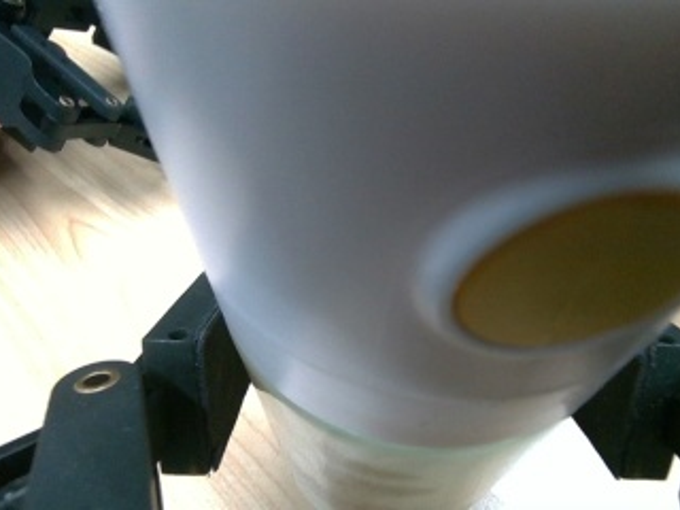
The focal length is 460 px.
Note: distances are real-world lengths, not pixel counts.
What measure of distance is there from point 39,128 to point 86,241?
0.048 meters

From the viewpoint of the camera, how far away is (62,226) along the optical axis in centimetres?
19.0

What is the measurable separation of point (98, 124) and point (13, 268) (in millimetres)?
65

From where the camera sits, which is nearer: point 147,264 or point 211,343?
point 211,343

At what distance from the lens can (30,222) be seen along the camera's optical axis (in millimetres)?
192

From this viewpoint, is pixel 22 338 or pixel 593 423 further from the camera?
pixel 22 338

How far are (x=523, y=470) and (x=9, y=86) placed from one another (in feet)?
0.633

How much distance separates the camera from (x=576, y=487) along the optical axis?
116 mm

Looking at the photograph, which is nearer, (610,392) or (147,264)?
(610,392)

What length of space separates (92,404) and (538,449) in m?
0.111

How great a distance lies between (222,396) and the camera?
7.8cm

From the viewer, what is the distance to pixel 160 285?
17.0 centimetres

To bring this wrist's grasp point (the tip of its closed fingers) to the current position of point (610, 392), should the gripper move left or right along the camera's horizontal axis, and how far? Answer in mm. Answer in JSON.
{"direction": "right", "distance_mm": 32}

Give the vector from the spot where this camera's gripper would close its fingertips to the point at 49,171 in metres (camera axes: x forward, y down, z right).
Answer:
(0.099, -0.044, -0.143)

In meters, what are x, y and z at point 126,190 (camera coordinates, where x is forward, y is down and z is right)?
(0.202, -0.028, -0.092)

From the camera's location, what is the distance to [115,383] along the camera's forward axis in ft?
0.212

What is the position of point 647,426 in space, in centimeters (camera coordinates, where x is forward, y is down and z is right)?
(7.0, 2.7, 4.8)

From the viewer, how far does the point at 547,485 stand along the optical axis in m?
0.117

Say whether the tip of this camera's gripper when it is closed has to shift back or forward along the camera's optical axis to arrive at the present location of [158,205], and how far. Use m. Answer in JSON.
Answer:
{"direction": "forward", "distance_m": 0.083}

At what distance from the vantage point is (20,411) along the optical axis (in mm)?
142

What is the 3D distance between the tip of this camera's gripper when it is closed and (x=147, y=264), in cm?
10.7

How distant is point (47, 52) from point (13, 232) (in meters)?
0.072

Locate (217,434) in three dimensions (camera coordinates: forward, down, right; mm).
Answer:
(77, 30, -20)

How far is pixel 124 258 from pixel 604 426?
16.5 cm

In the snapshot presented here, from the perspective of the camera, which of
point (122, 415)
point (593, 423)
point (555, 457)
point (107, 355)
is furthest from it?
point (107, 355)

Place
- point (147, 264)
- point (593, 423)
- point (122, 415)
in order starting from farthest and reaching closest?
1. point (147, 264)
2. point (593, 423)
3. point (122, 415)

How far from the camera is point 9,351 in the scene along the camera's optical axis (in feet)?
0.508
